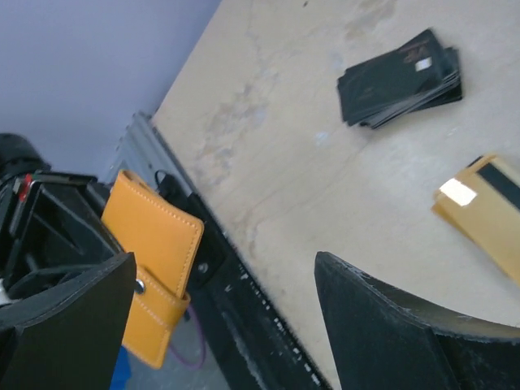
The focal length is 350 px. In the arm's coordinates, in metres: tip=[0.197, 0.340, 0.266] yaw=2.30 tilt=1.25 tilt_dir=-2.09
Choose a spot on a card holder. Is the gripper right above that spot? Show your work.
Card holder: pixel (156, 231)
Spot straight below the gripper: (413, 288)
Gap right in the picture ~ -0.061 m
Gap up in the picture ~ 0.023 m
Picture right, in the arm's axes = (cos(yaw), sin(yaw)) = (cos(2.30), sin(2.30)) = (-0.666, 0.746)
Picture up, in the arm's axes = (-sin(yaw), cos(yaw)) = (-0.746, -0.666)
Move = gap right * picture right + gap up * picture up = -0.061 * (-0.666, 0.746) + 0.023 * (-0.746, -0.666) = (0.023, -0.061) m
Target = tip + move = (0.197, 0.340) + (0.023, -0.061) = (0.220, 0.279) m
Length of the move = sqrt(0.023**2 + (-0.061)**2) = 0.065 m
Lined up (within 0.02 m)? 0.065 >= 0.02, so no
